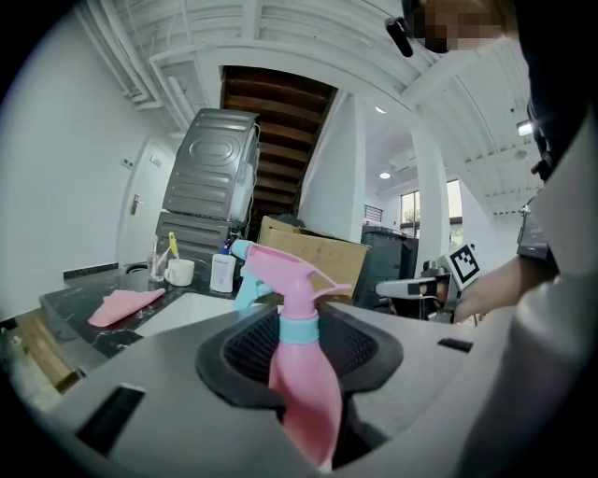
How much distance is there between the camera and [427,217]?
3.632 ft

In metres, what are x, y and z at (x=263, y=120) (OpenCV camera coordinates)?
(-0.441, -1.484, 1.450)

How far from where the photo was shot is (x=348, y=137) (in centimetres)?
113.8

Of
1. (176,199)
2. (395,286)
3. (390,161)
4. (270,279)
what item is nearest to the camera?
(270,279)

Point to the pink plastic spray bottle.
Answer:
(301, 383)

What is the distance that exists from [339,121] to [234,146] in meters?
1.310

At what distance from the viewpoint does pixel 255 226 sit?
2.442 metres

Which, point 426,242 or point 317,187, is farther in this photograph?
point 317,187

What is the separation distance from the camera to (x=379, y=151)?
2.990 m

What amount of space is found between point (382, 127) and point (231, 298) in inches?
144.90

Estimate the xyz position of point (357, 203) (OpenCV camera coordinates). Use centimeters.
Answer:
(42.7, -25.6, 96.9)

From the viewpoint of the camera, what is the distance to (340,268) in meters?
0.681

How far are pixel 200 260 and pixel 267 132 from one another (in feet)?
5.386

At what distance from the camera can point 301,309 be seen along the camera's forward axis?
90mm

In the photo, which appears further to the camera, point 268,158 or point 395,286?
point 268,158

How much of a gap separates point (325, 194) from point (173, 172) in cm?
139.8

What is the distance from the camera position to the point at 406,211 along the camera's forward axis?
14.394 feet

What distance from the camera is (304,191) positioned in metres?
2.674
